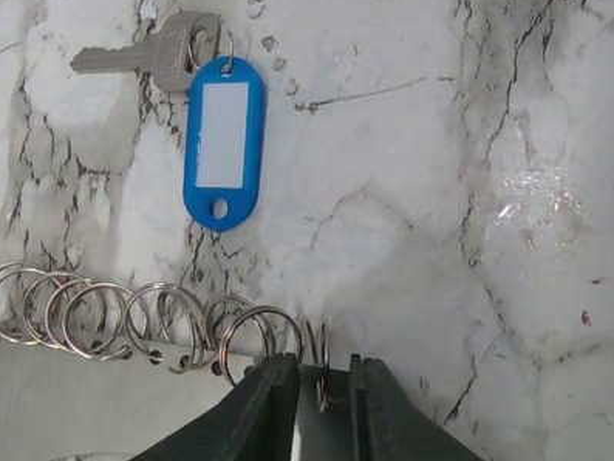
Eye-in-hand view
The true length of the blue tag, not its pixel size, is 0.049m.
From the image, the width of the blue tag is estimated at 0.022m.
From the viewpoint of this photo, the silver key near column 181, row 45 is 0.178m away.
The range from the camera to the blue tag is 0.170m.
